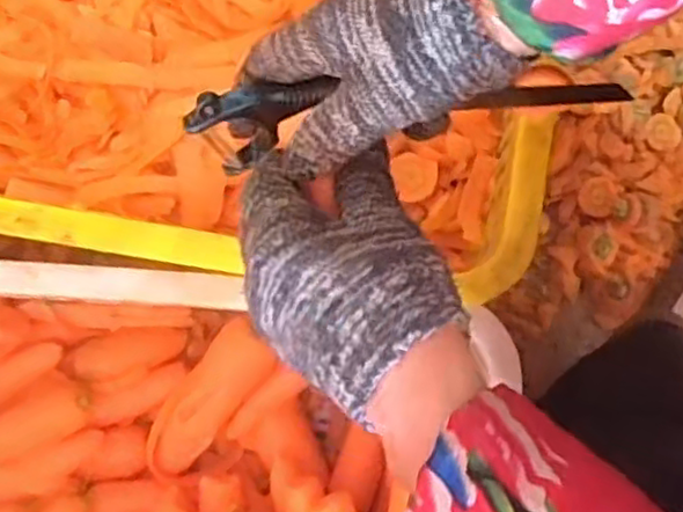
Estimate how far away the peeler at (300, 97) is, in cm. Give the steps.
Edge pixels: (226, 164), (629, 91)
Actual size ≈ 18.2 cm
Size in the image = √((629 - 226)² + (164 - 91)²) = 410 px
Focal length ≈ 770 px
Depth = focal length × actual size / size in the image = 770 × 18.2 / 410 = 34.2 cm
